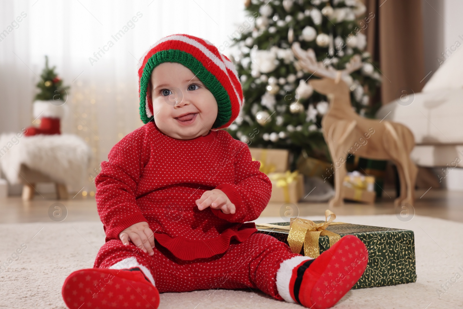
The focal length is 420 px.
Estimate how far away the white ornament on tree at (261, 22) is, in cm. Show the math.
Endpoints: (255, 22), (268, 22)
True span ≈ 8.2 cm
Span in pixels = 268 − 255 = 13 px
Depth = focal length × true span / span in pixels = 420 × 8.2 / 13 = 264.9 cm
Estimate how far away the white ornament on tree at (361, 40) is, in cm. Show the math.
Endpoints: (360, 32), (361, 49)
True span ≈ 11.4 cm
Span in pixels = √((361 − 360)² + (49 − 32)²) = 17 px
Depth = focal length × true span / span in pixels = 420 × 11.4 / 17 = 281.6 cm
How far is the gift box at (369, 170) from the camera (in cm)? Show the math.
Endpoints: (346, 167), (385, 174)
True span ≈ 25.4 cm
Span in pixels = √((385 − 346)² + (174 − 167)²) = 40 px
Depth = focal length × true span / span in pixels = 420 × 25.4 / 40 = 266.7 cm
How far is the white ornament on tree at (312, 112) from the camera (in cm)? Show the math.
Endpoints: (311, 104), (309, 121)
True span ≈ 10.7 cm
Span in pixels = √((311 − 309)² + (121 − 104)²) = 17 px
Depth = focal length × true span / span in pixels = 420 × 10.7 / 17 = 264.4 cm
